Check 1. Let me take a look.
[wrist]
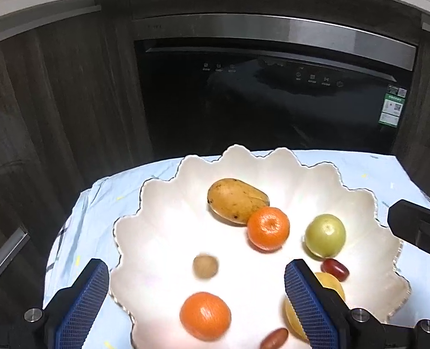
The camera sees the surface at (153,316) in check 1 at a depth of 195 millimetres.
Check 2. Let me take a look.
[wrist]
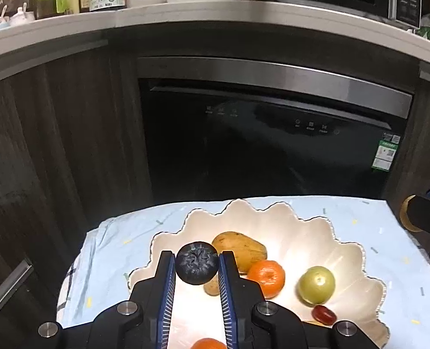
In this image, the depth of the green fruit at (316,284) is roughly 269 millimetres.
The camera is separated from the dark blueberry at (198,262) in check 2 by 116 millimetres.
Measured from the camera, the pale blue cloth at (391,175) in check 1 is 377 millimetres away.
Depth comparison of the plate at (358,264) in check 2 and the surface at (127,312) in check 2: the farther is the plate at (358,264) in check 2.
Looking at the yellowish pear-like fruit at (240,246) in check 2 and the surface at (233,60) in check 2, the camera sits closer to the yellowish pear-like fruit at (240,246) in check 2.
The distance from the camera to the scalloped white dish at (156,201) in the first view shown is 278 millimetres.
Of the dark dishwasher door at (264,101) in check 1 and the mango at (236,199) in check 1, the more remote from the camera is the dark dishwasher door.
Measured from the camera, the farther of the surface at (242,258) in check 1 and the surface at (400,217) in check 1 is the surface at (242,258) in check 1.
